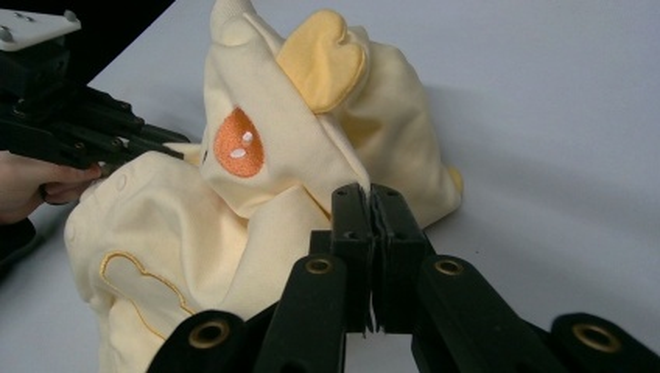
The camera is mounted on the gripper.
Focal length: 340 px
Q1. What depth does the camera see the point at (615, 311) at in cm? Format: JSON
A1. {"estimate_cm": 13.6}

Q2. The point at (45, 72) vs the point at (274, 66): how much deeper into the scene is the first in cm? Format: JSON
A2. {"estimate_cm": 9.8}

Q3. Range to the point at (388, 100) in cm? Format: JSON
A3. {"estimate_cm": 14.0}

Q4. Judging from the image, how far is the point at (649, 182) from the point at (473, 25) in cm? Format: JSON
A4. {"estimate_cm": 16.4}

